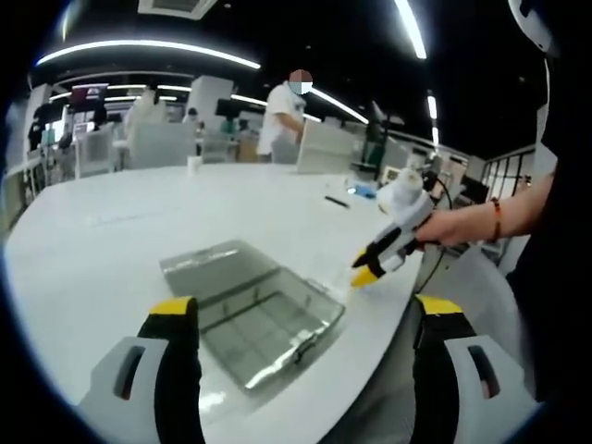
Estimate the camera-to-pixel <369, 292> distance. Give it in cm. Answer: 33.0 centimetres
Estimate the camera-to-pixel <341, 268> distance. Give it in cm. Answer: 38.9 centimetres
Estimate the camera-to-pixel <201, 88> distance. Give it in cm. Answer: 362.6 centimetres
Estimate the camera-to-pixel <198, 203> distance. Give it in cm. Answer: 53.3 centimetres
